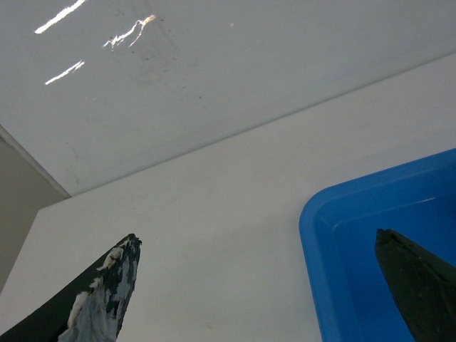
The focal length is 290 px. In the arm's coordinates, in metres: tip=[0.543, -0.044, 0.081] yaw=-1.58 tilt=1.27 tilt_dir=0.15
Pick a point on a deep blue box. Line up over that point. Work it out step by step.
Deep blue box: pixel (409, 199)
Going straight down, the gripper lands at: (342, 325)
Offset right in the picture ≈ 0.074 m
Offset up in the picture ≈ 0.090 m
Picture right, in the arm's axes = (cos(yaw), sin(yaw)) = (cos(-1.58), sin(-1.58)) = (-0.009, -1.000)
Picture up, in the arm's axes = (-sin(yaw), cos(yaw)) = (1.000, -0.009)
Move = offset right × picture right + offset up × picture up = 0.074 × (-0.009, -1.000) + 0.090 × (1.000, -0.009) = (0.089, -0.075) m
New position = tip + move = (0.543, -0.044) + (0.089, -0.075) = (0.632, -0.119) m
Length of the move = √(0.089² + (-0.075)²) = 0.116 m
Lined up before moving (within 0.02 m)? 0.116 ≥ 0.02, so no
